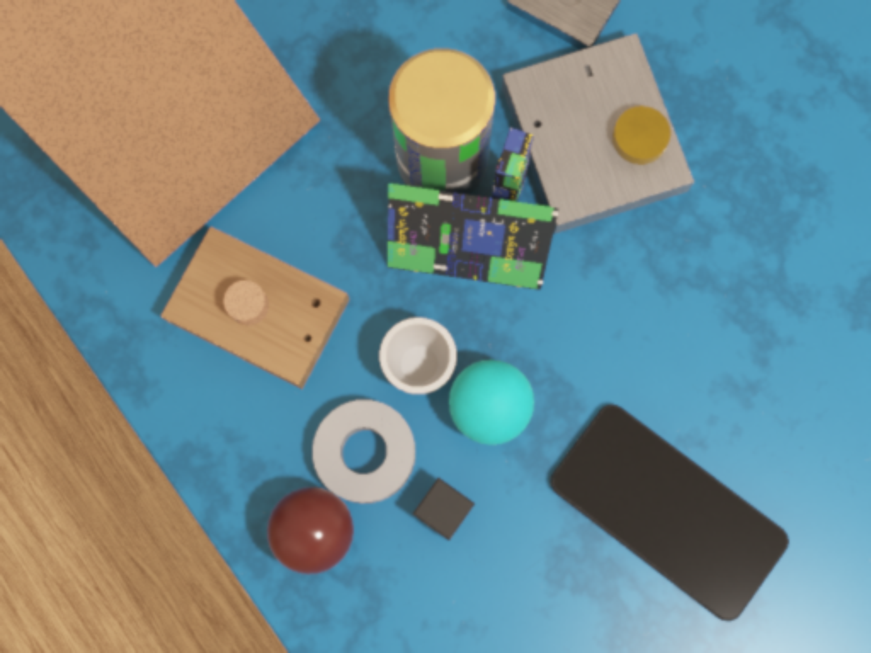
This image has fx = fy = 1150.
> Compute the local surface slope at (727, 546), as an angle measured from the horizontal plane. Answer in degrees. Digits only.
0
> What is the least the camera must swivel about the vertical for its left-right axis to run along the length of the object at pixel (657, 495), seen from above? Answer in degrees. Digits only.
38
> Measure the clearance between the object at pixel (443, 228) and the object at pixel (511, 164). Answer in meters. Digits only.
0.010
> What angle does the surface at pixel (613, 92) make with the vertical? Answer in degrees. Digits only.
90
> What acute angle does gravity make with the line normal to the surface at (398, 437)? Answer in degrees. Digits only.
0
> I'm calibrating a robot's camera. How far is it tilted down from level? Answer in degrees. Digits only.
79
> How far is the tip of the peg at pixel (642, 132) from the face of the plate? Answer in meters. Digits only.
0.012
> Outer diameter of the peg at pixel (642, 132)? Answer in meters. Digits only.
0.039
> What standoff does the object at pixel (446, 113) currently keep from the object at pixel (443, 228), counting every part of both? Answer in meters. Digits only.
0.018
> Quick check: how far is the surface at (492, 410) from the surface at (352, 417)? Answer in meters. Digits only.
0.100
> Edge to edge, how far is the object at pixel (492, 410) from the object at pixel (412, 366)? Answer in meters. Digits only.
0.004
